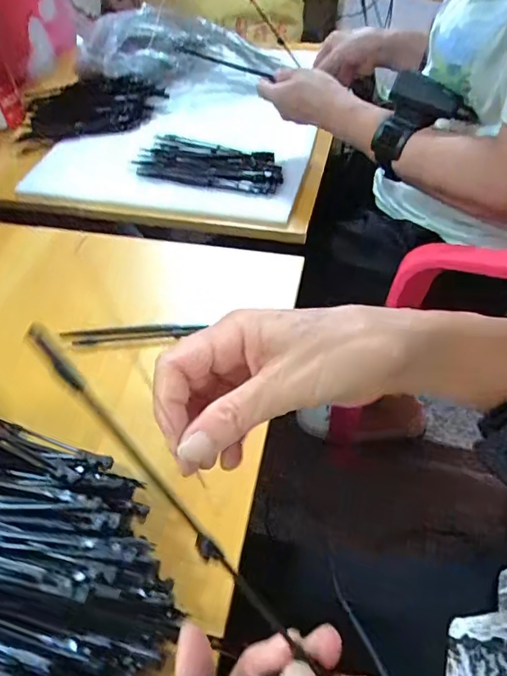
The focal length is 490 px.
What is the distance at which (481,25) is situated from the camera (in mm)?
471

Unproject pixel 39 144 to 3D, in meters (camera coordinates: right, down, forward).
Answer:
(-0.328, -0.297, 0.735)

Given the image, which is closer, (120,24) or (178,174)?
(178,174)

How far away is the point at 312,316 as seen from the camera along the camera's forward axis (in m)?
0.240

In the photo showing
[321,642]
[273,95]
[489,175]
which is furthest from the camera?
[273,95]

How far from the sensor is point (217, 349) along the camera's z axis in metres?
0.242

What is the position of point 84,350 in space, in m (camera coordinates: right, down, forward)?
(-0.145, 0.011, 0.413)

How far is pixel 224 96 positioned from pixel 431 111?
41.2 centimetres

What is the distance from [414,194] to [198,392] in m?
0.458

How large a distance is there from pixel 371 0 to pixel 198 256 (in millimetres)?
1453

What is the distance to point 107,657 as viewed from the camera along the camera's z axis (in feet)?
0.822

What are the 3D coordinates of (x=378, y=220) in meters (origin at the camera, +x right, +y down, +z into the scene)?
(0.165, -0.155, 0.651)

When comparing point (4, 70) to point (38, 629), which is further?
point (4, 70)

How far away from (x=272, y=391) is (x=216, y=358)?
0.111 ft

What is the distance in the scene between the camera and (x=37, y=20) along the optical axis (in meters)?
0.891

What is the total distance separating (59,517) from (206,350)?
14.2cm

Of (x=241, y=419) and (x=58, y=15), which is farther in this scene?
(x=58, y=15)

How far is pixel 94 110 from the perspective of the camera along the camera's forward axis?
2.608 ft

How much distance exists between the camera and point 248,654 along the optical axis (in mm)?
196

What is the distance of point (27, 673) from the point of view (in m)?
0.231

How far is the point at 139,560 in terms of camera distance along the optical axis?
27.9 centimetres

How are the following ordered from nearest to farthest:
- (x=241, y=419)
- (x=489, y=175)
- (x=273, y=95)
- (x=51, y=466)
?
1. (x=241, y=419)
2. (x=51, y=466)
3. (x=489, y=175)
4. (x=273, y=95)

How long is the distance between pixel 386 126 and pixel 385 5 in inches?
55.85
